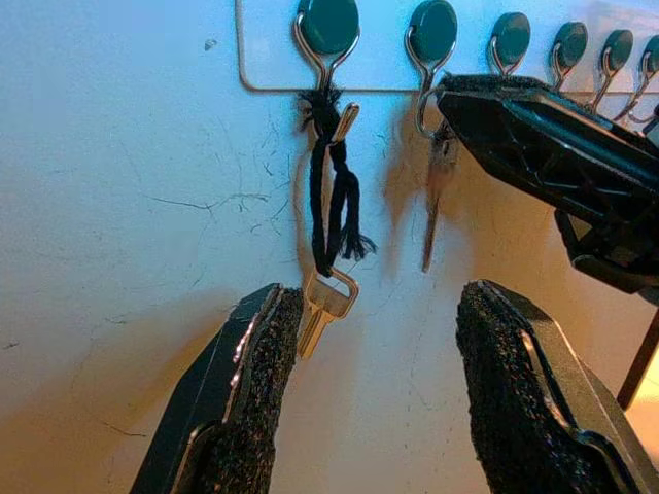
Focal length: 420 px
From the camera, how far is the spot at pixel <509, 301>? In mm, please.
Answer: It's roughly 85 millimetres from the lens.
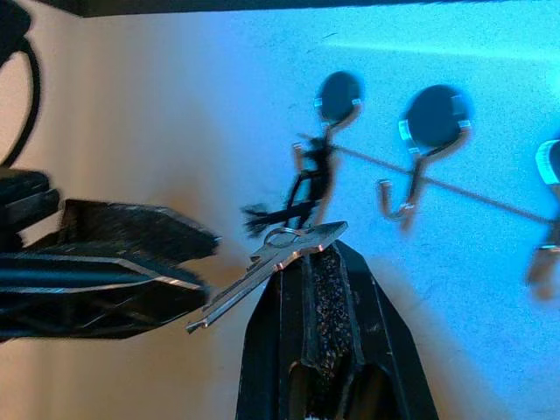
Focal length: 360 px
From the camera, how far is the spot at pixel <516, 219>? In mm, please.
Answer: It's roughly 97 millimetres from the lens.
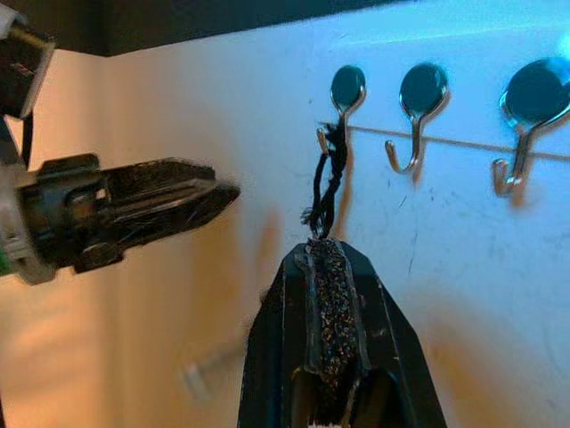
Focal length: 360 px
From the camera, how far is the spot at pixel <376, 62>? In mm, please.
Answer: It's roughly 132 millimetres from the lens.
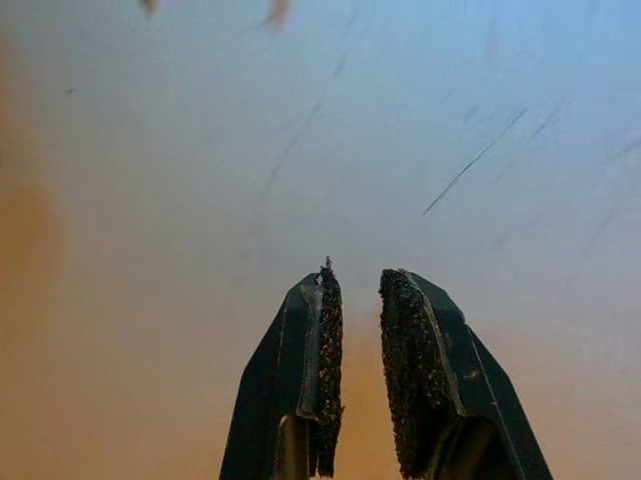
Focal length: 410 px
From the camera, how far is the spot at pixel <322, 385>? In mm, please.
Answer: It's roughly 70 millimetres from the lens.
